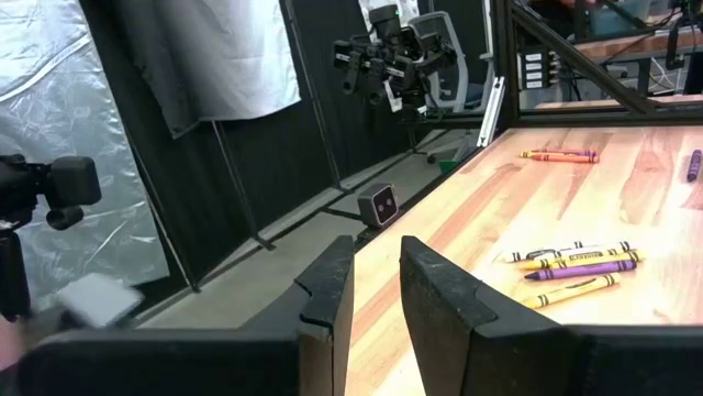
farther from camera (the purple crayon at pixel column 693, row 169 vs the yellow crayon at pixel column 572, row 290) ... purple crayon
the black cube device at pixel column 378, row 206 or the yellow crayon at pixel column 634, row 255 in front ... yellow crayon
